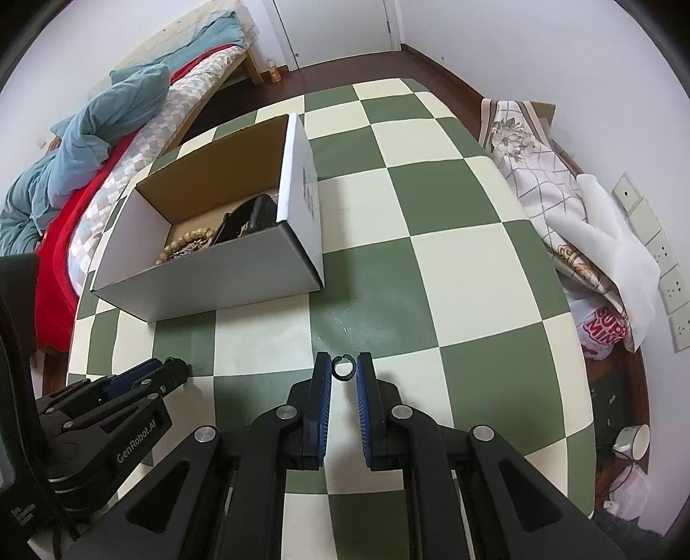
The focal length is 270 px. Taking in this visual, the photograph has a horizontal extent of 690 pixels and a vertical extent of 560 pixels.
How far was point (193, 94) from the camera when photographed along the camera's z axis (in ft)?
2.182

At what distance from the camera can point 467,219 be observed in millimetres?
183

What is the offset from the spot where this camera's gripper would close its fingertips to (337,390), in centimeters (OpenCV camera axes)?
(-0.4, 2.2, 2.3)

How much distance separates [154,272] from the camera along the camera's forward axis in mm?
133

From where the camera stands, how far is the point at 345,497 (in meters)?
0.123

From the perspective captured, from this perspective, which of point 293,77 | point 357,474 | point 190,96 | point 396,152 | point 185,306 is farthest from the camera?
point 293,77

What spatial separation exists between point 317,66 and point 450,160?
7.211 feet

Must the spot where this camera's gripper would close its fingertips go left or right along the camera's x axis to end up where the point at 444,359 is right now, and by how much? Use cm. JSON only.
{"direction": "right", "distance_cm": 5.9}

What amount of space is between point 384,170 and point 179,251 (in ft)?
0.699

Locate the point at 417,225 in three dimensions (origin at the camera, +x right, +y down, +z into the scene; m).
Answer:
(0.055, -0.050, 0.189)

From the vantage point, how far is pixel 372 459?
0.203 ft

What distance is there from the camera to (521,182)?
45.9 centimetres

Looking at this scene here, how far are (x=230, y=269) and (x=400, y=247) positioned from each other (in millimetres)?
115

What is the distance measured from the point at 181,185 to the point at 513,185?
624 millimetres

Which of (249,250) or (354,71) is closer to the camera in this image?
(249,250)

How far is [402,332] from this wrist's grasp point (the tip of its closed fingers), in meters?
0.048

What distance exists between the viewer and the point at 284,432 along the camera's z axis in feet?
0.226

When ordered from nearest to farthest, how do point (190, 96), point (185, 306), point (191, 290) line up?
point (191, 290) < point (185, 306) < point (190, 96)

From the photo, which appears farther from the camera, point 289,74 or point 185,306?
point 289,74

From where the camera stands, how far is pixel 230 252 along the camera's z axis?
130 millimetres

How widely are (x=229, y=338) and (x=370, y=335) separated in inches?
4.02

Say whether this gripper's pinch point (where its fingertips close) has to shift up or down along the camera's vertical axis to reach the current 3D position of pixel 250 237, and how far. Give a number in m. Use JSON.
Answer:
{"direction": "up", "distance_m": 0.063}

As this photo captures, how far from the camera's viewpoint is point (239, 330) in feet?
0.596

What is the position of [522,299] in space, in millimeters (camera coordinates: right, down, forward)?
(121, 4, 150)

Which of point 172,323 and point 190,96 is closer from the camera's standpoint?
point 172,323

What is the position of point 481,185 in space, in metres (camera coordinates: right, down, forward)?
(0.120, -0.093, 0.195)

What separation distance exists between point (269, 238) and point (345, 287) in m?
0.070
